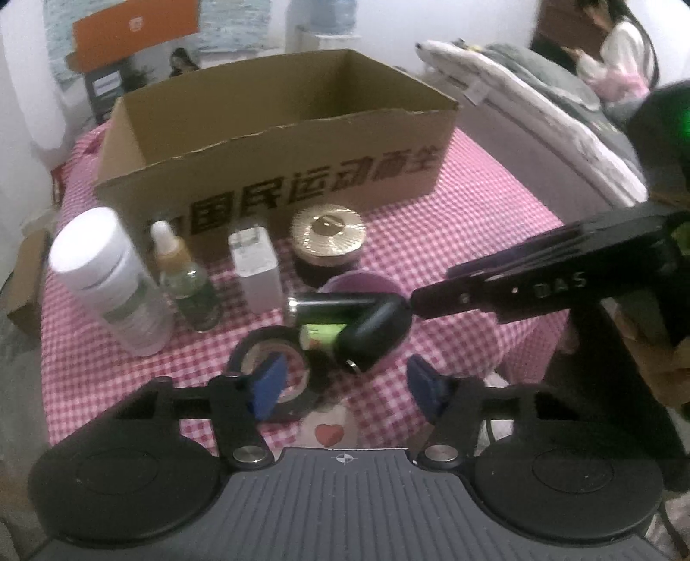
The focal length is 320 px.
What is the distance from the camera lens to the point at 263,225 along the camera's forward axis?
0.26 metres

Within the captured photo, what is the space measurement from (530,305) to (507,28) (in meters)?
3.10

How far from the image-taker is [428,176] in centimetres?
31.5

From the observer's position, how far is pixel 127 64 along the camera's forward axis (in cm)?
70.9

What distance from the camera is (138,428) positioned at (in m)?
0.06

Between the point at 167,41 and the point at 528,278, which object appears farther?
the point at 167,41

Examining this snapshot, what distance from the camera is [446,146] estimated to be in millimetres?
292

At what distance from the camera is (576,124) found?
46.6 cm

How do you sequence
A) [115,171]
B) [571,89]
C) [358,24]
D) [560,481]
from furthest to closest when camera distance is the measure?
[358,24]
[571,89]
[115,171]
[560,481]

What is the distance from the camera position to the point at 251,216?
0.25 m

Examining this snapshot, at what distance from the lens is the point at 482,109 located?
2.107ft

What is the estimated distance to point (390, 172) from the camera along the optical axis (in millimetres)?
287

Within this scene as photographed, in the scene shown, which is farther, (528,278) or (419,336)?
(419,336)

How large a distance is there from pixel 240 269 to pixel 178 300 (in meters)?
0.05

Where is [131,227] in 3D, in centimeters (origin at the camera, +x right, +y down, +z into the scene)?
(-15.4, -4.2, 19.3)

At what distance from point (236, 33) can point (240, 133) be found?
1546 millimetres

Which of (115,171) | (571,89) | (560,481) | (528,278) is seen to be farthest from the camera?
(571,89)

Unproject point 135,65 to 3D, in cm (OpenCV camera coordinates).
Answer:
(-71.9, -74.6, 73.1)

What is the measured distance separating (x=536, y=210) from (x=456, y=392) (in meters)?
0.36

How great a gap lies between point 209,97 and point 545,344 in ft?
1.86

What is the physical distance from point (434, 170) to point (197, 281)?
0.25 metres

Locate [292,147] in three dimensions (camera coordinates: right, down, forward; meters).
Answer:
(-0.039, -0.098, 0.215)

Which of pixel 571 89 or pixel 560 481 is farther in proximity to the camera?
pixel 571 89
